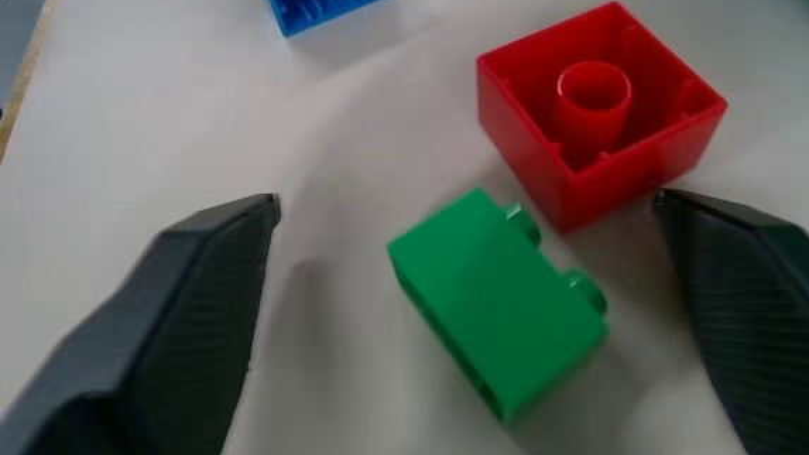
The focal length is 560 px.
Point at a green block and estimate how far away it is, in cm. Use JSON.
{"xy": [497, 300], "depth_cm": 8.6}
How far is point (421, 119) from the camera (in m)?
0.129
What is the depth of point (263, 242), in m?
0.092
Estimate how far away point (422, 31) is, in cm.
14.5
